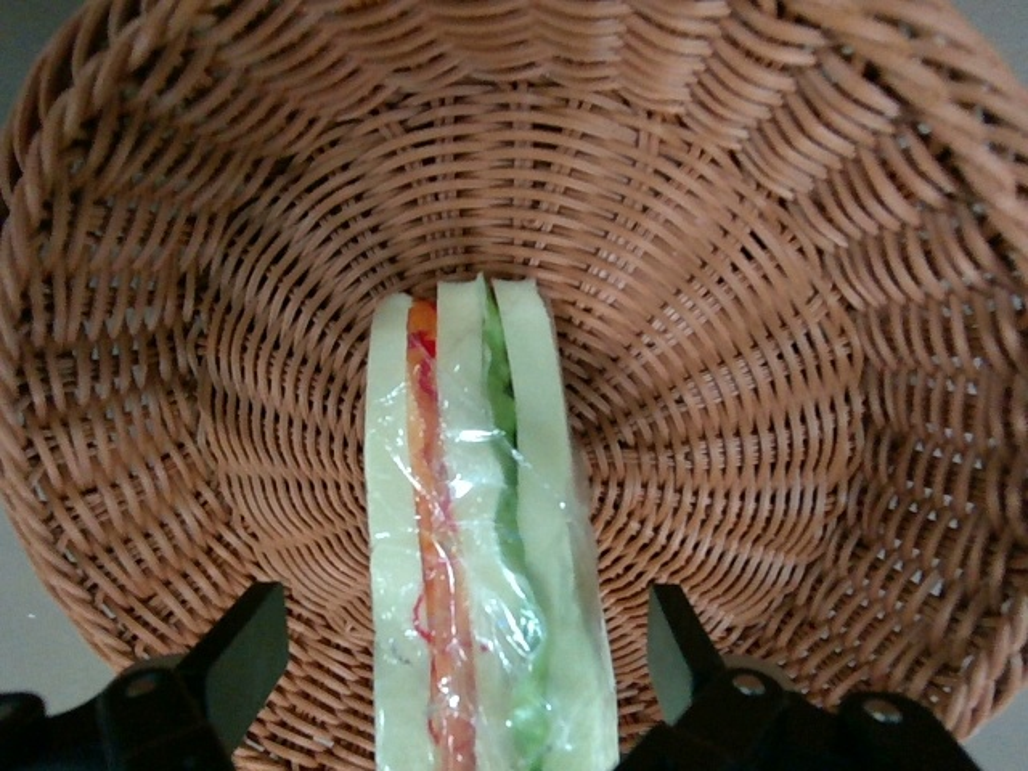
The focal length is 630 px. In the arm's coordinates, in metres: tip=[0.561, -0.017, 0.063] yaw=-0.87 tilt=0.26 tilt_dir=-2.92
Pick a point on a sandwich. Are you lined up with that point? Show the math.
Sandwich: pixel (482, 548)
Going straight down, the gripper lands at: (472, 593)
Error right in the image ≈ 0.006 m
Error up in the image ≈ 0.027 m
Image right, in the arm's axes = (cos(yaw), sin(yaw)) = (cos(-0.87), sin(-0.87)) = (0.645, -0.764)
Image up, in the arm's axes = (-sin(yaw), cos(yaw)) = (0.764, 0.645)
Move = error right × image right + error up × image up = 0.006 × (0.645, -0.764) + 0.027 × (0.764, 0.645) = (0.024, 0.013) m
New position = tip + move = (0.561, -0.017) + (0.024, 0.013) = (0.585, -0.004) m
Distance to move = √(0.024² + 0.013²) = 0.027 m
Lined up (within 0.02 m)? 0.027 ≥ 0.02, so no
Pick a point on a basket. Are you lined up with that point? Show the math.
Basket: pixel (771, 320)
Going straight down, the gripper lands at: (472, 593)
Error right in the image ≈ 0.078 m
Error up in the image ≈ 0.063 m
Image right, in the arm's axes = (cos(yaw), sin(yaw)) = (cos(-0.87), sin(-0.87)) = (0.645, -0.764)
Image up, in the arm's axes = (-sin(yaw), cos(yaw)) = (0.764, 0.645)
Move = error right × image right + error up × image up = 0.078 × (0.645, -0.764) + 0.063 × (0.764, 0.645) = (0.098, -0.019) m
New position = tip + move = (0.561, -0.017) + (0.098, -0.019) = (0.659, -0.036) m
Distance to move = √(0.098² + (-0.019)²) = 0.100 m
Lined up (within 0.02 m)? 0.100 ≥ 0.02, so no
